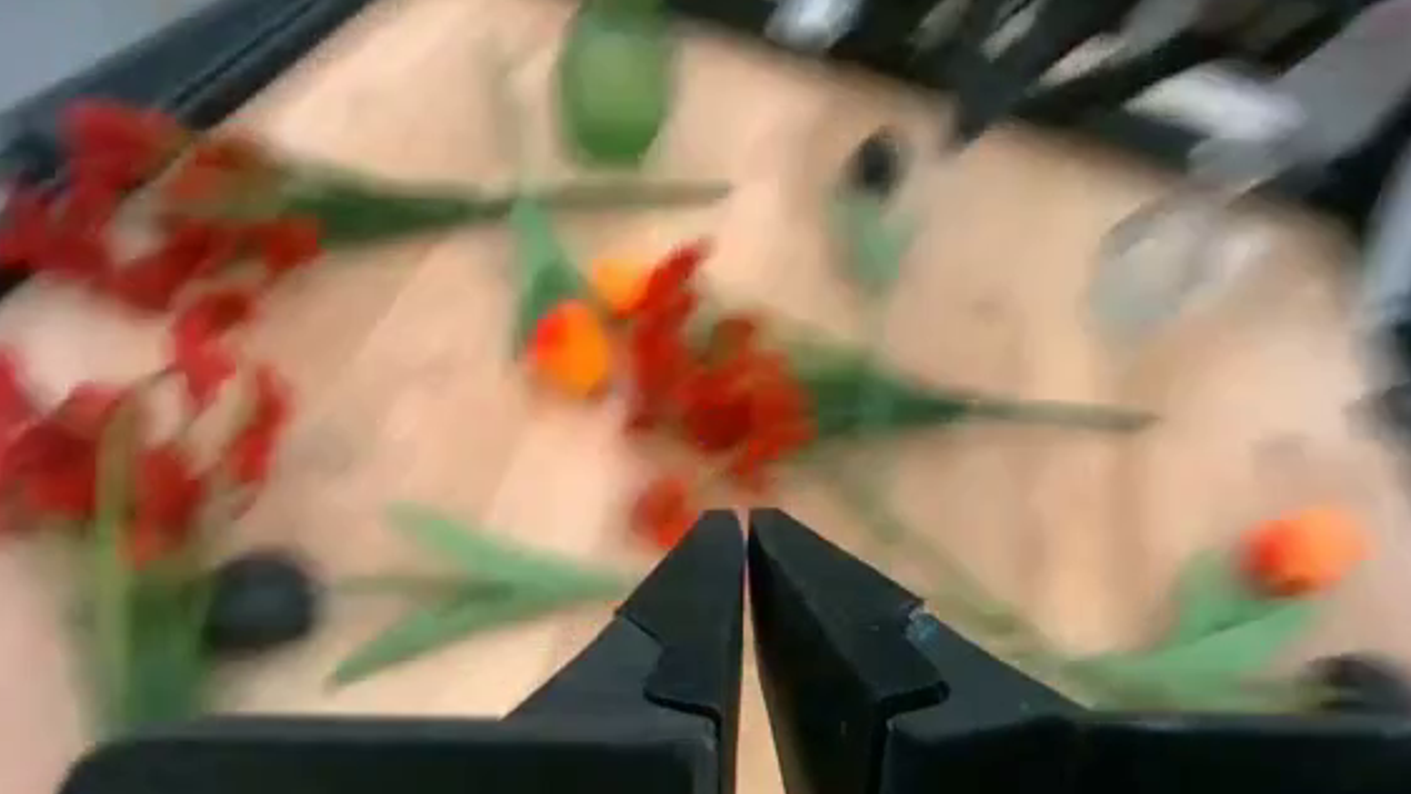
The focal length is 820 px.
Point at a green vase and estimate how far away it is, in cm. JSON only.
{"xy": [616, 61], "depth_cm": 45.8}
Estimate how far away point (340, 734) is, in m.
0.04
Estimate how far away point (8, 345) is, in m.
0.36
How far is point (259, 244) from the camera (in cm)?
39.8
